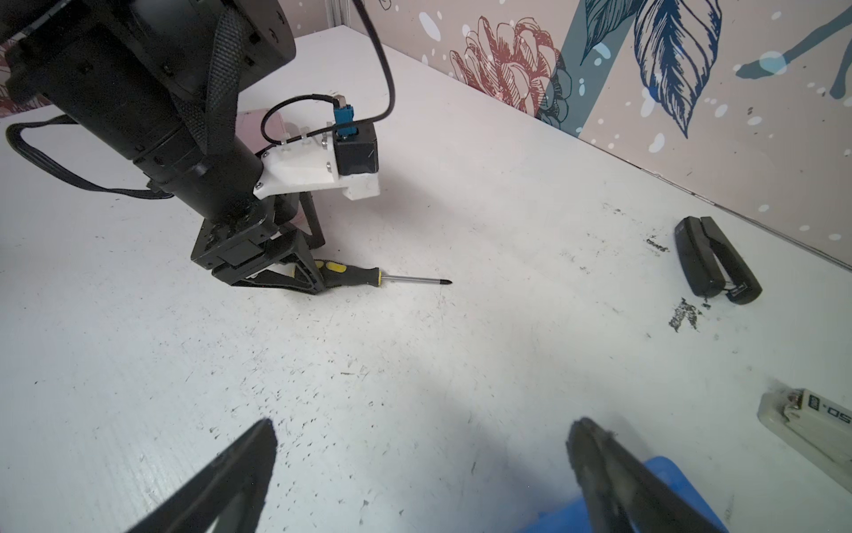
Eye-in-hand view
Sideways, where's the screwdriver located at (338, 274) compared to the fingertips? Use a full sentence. The sideways correction needed to align the end effector with the screwdriver located at (338, 274) is 8 cm to the left.
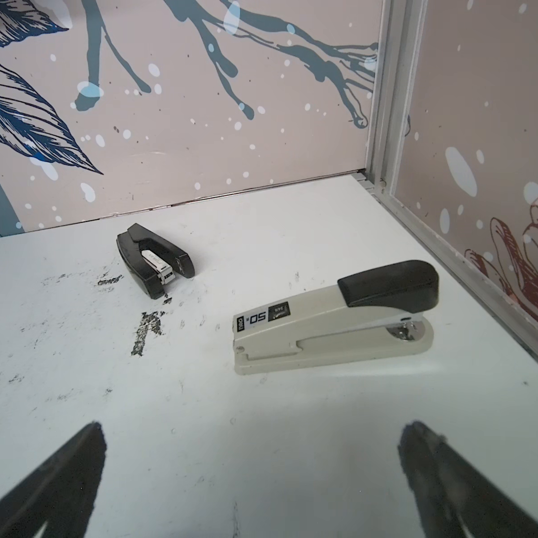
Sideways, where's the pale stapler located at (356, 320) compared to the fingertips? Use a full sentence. The sideways correction needed to align the end effector with the pale stapler located at (356, 320) is 7 cm to the right.
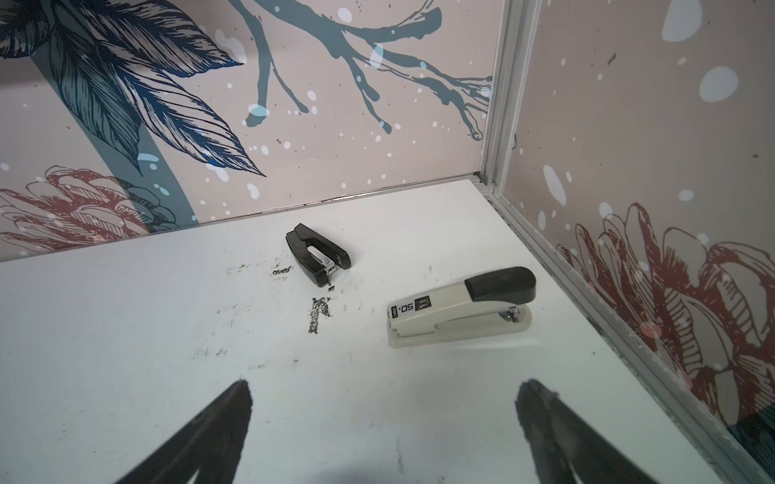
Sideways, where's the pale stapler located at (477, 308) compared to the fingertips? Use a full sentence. The sideways correction needed to align the end effector with the pale stapler located at (477, 308) is 9 cm to the right.
